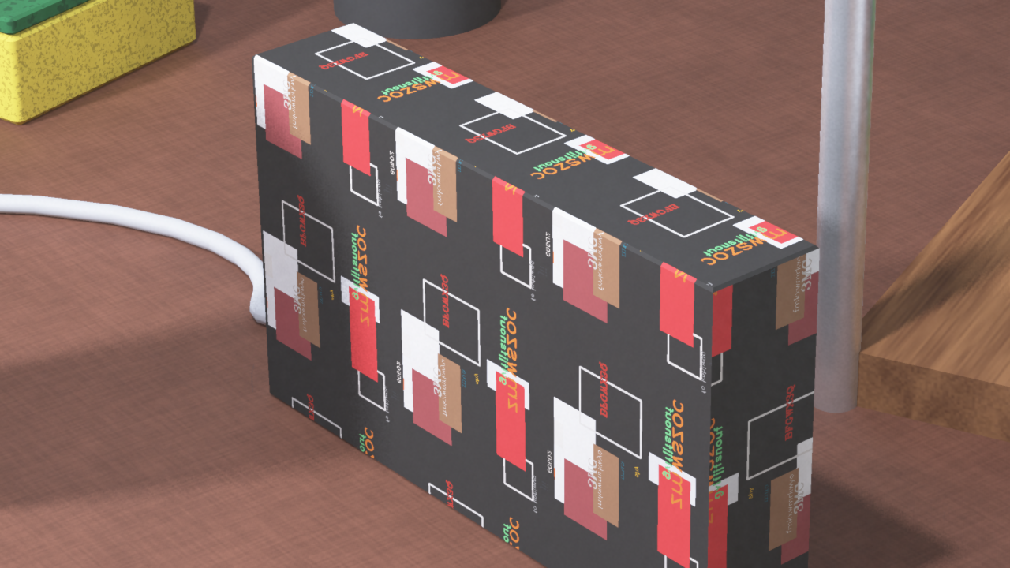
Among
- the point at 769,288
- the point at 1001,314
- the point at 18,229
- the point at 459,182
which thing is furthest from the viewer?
the point at 18,229

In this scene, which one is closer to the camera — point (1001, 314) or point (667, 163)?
point (1001, 314)

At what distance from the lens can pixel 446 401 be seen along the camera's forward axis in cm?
82.1

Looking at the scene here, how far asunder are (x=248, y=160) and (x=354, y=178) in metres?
0.21

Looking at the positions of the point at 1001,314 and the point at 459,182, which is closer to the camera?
the point at 459,182

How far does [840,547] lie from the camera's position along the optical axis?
817 mm

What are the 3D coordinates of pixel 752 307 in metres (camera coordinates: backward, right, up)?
(-0.732, 0.057, -0.005)

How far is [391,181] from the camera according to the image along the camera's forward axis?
2.655 ft

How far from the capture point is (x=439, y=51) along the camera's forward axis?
3.621 ft

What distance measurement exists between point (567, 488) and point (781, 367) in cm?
7.3

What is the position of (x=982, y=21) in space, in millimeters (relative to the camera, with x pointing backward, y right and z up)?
(-1121, 168, 92)

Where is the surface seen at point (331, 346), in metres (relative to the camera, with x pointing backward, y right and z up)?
(-0.857, -0.047, -0.017)

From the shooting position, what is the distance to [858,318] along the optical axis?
2.845 feet

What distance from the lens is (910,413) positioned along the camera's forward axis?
87.4cm

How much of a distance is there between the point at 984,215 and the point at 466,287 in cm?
21.4

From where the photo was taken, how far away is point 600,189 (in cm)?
76.7

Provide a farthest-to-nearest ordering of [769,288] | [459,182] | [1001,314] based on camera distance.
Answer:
[1001,314], [459,182], [769,288]

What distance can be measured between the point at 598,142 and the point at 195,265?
0.21m

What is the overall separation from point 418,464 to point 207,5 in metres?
0.35

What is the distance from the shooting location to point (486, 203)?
78.0cm

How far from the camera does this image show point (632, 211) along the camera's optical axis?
0.76 metres

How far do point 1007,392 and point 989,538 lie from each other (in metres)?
0.05

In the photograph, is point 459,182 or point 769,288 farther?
point 459,182
